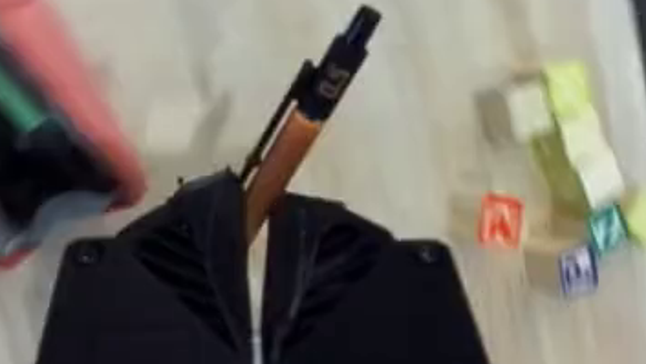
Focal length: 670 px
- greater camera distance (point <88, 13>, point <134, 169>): point <88, 13>
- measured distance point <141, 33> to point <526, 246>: 284 mm
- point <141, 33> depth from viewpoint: 343 mm
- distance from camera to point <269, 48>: 375 mm
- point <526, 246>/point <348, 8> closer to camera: point <348, 8>
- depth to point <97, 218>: 341 mm
